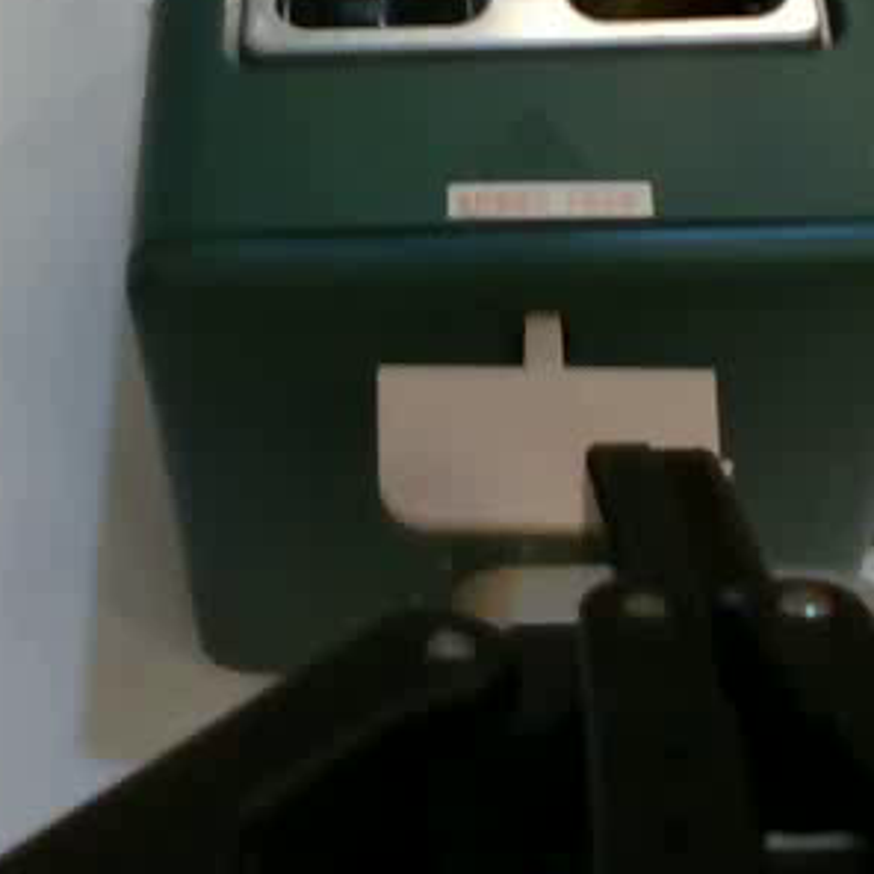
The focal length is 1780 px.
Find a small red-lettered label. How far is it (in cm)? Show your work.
Pixel: (473, 202)
Endpoints: (447, 203), (653, 199)
Size in pixels = √((653 - 447)² + (203 - 199)²) = 206 px
Physical size ≈ 3.0 cm
Depth = focal length × physical size / size in pixels = 1780 × 3.0 / 206 = 25.9 cm
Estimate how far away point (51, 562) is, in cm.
40.3
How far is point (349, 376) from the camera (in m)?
0.279
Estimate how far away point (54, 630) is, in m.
0.393
